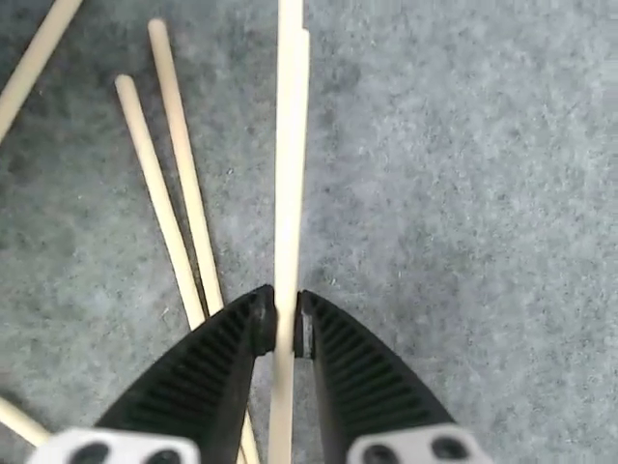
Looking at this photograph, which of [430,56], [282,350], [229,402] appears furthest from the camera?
[430,56]

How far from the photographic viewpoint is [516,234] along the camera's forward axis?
0.647 ft

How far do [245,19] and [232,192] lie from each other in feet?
0.199

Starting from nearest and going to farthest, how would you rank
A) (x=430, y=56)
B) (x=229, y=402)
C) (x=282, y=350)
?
(x=229, y=402) → (x=282, y=350) → (x=430, y=56)

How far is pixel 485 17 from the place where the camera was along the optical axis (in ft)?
0.594

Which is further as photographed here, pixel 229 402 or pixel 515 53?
pixel 515 53

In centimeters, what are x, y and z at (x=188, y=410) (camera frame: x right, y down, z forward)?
(-2.5, 3.4, 8.4)

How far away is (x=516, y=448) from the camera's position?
0.209m

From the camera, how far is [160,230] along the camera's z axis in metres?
0.153

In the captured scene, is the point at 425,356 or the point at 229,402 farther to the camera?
the point at 425,356

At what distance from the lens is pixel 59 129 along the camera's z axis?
141mm

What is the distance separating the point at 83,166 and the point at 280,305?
0.266ft

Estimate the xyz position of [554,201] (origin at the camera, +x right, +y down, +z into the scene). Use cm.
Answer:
(10.9, -1.4, 20.1)

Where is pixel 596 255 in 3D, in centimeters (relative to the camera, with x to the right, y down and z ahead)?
(13.4, 1.1, 21.2)

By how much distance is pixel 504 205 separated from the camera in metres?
0.194

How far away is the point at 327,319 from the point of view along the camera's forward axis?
0.118 metres

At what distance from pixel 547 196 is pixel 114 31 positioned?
0.187m

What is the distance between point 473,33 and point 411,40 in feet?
0.094

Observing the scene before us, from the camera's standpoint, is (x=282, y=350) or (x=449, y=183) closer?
(x=282, y=350)

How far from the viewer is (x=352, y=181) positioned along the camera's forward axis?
172 millimetres

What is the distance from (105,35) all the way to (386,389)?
0.451 feet

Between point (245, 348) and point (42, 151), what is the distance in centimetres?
9.6

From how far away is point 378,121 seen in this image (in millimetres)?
172
